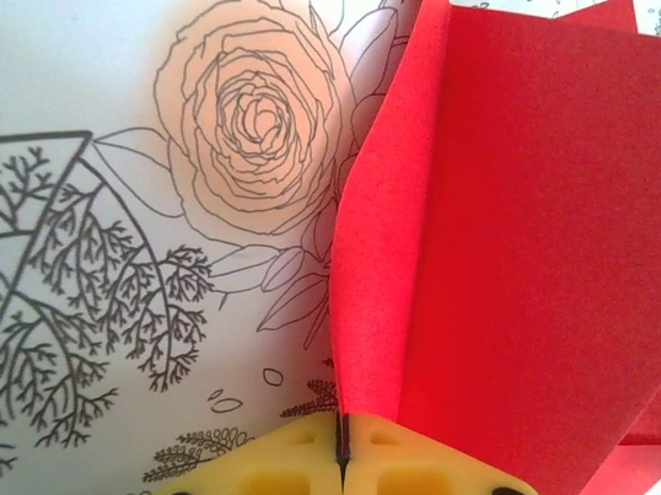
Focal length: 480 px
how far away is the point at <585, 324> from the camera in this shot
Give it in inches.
I'd say 3.6 inches.
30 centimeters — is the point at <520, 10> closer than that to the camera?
Yes
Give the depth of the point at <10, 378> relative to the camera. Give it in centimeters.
It's 6.1 centimeters away.
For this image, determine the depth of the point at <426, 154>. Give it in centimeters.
Maybe 10.3 centimeters.
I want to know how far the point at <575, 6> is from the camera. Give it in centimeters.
I'd say 15.5 centimeters.
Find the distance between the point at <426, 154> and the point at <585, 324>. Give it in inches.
Roughly 1.8 inches.
